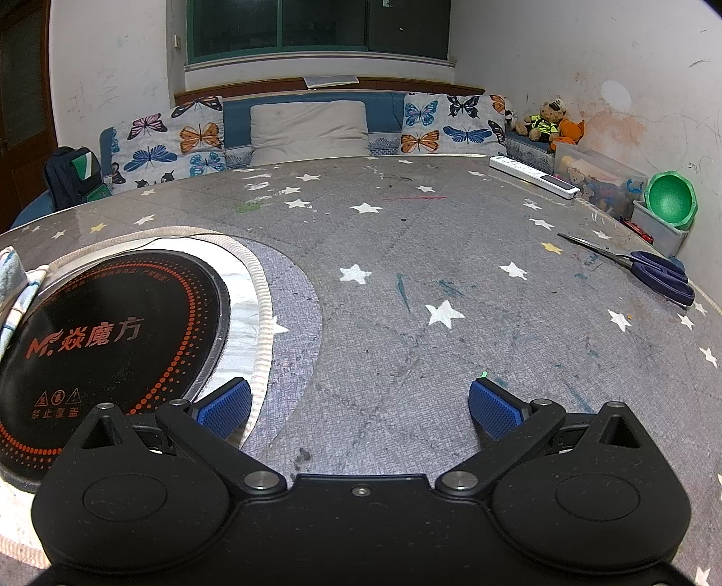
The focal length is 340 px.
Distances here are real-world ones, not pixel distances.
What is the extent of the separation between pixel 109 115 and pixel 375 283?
2.28 metres

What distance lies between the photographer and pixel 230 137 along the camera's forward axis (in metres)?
1.57

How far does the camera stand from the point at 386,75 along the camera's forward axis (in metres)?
2.35

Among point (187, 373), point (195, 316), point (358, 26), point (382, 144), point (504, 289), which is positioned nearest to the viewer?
point (187, 373)

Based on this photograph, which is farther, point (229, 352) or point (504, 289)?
point (504, 289)

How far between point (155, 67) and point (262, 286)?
212.5cm

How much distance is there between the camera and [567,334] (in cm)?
19.9

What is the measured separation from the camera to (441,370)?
0.18 m

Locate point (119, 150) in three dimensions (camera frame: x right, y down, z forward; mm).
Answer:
(-1293, -809, 1281)

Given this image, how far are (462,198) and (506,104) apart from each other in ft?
6.66

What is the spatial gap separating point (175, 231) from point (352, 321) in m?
0.22

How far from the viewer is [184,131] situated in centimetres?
138.2

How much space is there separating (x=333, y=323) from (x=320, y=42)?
295.7 centimetres

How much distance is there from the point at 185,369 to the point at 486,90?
9.489 ft

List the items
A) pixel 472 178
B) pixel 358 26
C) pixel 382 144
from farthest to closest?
pixel 358 26
pixel 382 144
pixel 472 178

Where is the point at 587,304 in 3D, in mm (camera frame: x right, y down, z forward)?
(176, 0, 227)

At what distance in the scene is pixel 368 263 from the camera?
0.839ft

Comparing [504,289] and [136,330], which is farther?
[504,289]

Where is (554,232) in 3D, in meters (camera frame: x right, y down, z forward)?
(0.208, -0.079, 0.325)

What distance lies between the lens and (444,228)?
12.18 inches

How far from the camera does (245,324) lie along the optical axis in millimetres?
199

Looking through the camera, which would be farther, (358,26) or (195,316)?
(358,26)

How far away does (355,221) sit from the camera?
1.025 ft
